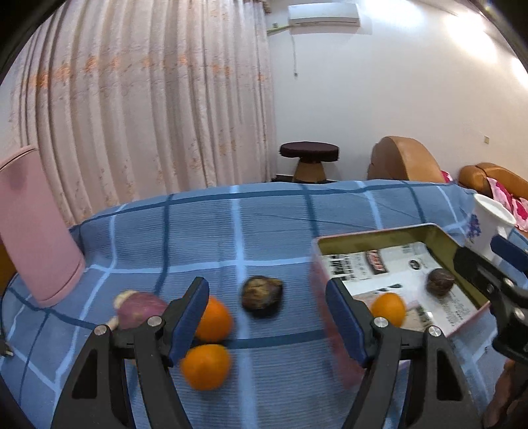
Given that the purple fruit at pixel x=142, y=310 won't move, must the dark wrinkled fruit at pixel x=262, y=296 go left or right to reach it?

Left

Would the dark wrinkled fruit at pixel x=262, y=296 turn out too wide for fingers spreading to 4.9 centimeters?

No

